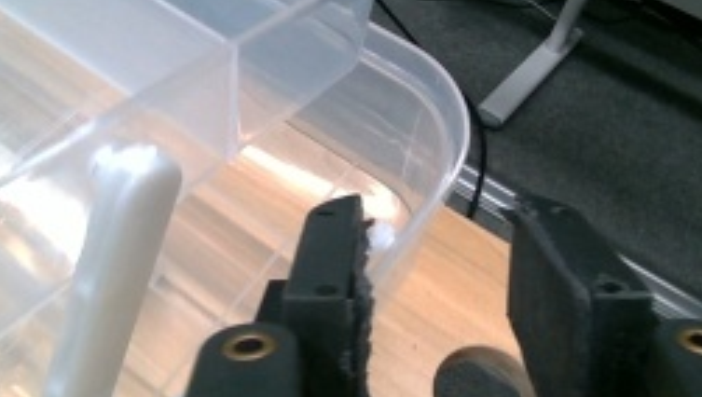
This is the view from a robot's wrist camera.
Of the point at (502, 40) and the point at (429, 241), is the latter farther from the camera? Return a boolean.
=> false
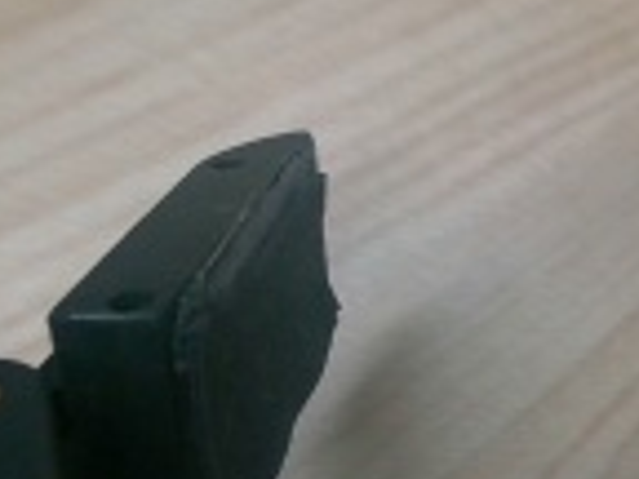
Of the point at (503, 379) and the point at (290, 104), is the latter farther from the camera? Return a boolean.
=> true
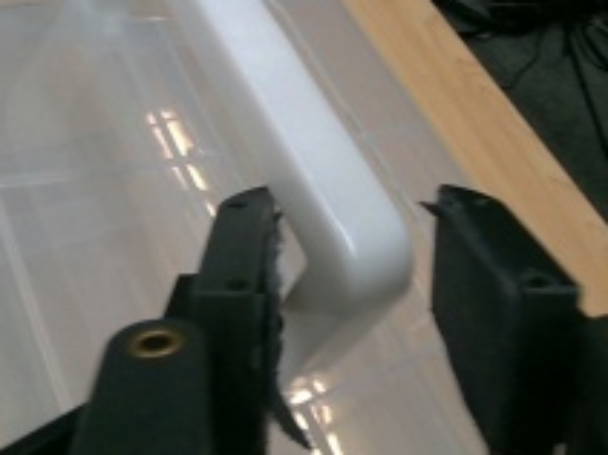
Of the point at (534, 298) and the point at (597, 67), is the latter farther from the camera? Return a boolean.
=> true
